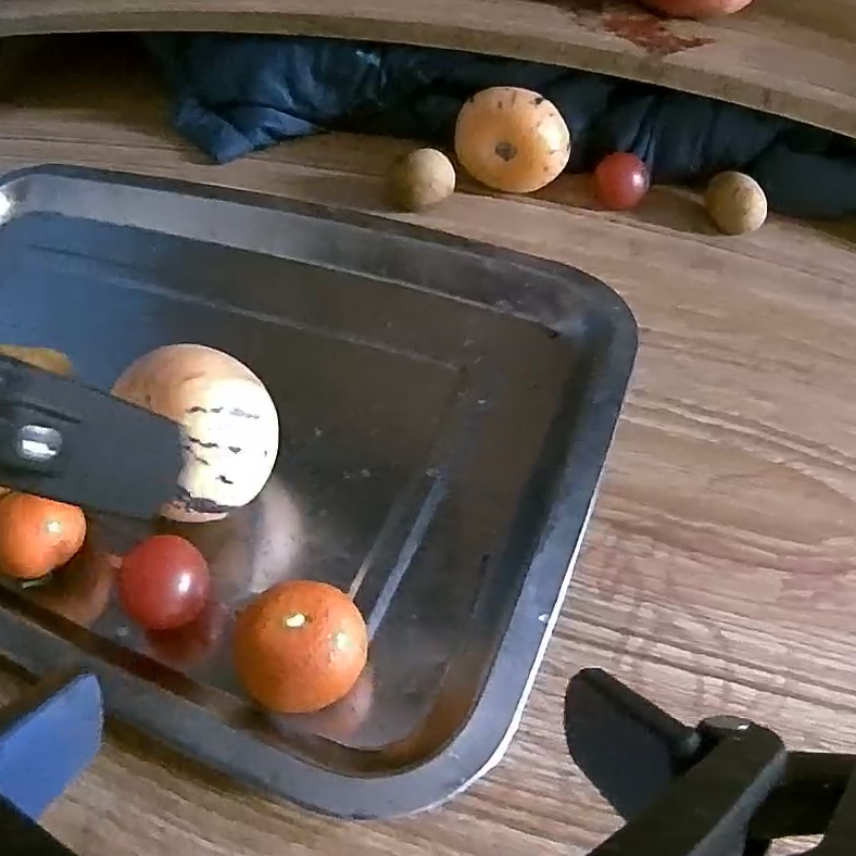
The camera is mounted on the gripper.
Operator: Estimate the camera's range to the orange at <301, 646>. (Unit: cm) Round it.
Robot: 19 centimeters
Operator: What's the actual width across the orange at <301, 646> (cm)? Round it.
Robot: 3 centimeters
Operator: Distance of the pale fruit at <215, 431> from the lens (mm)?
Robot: 211 millimeters
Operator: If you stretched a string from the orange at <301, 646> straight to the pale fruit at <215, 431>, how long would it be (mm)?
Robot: 61 millimeters
